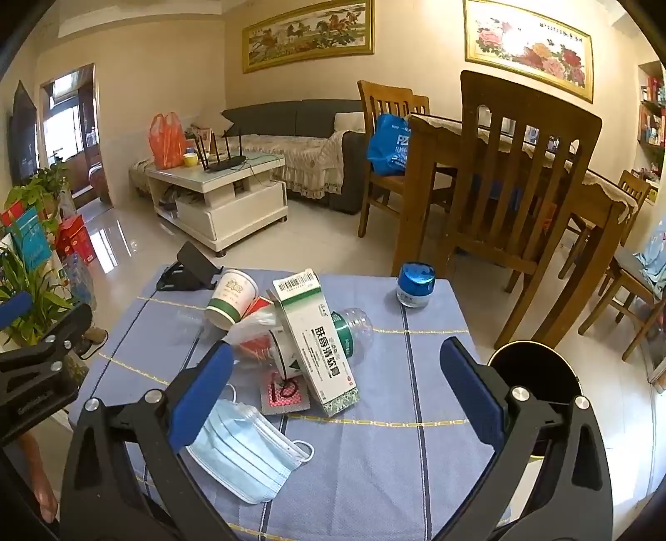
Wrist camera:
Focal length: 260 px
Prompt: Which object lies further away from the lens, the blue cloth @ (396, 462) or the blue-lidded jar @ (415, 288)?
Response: The blue-lidded jar

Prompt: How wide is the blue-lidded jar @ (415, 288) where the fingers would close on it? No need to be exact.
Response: Approximately 6 cm

